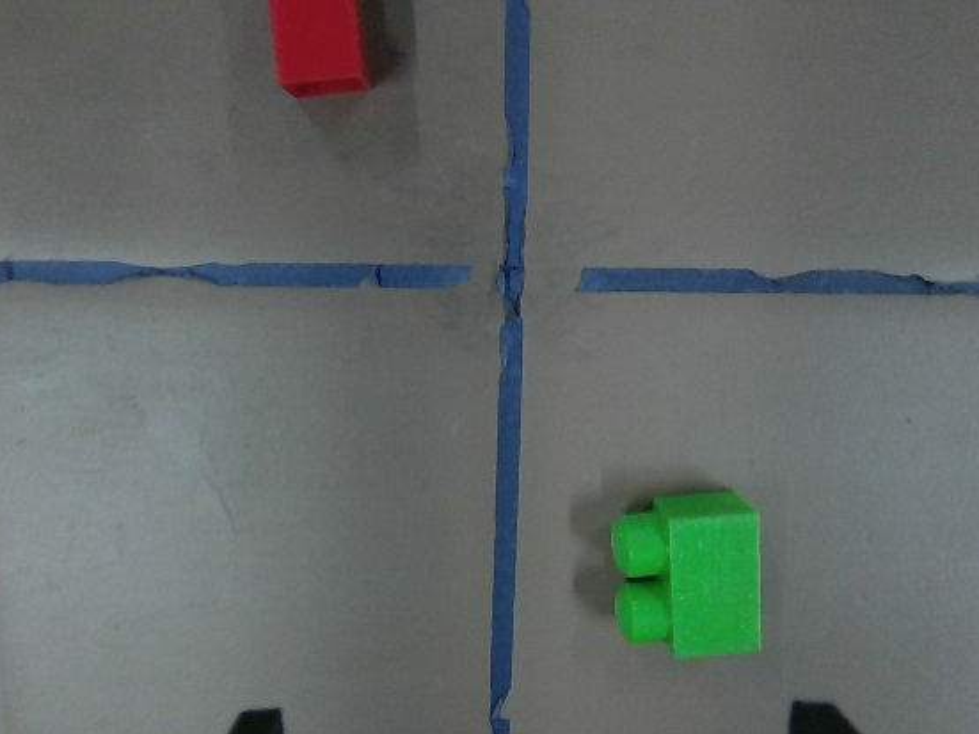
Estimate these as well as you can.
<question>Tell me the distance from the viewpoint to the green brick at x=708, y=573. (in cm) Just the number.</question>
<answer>34.1</answer>
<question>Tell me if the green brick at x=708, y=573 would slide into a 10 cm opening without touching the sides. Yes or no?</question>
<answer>yes</answer>
